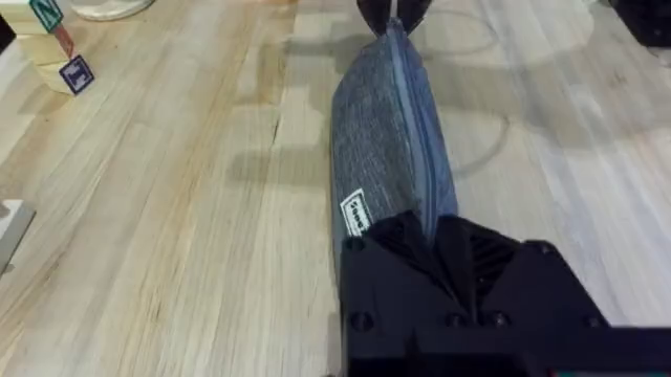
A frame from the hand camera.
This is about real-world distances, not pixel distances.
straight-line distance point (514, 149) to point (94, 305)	0.341 m
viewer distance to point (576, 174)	0.312 m
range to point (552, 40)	0.422 m
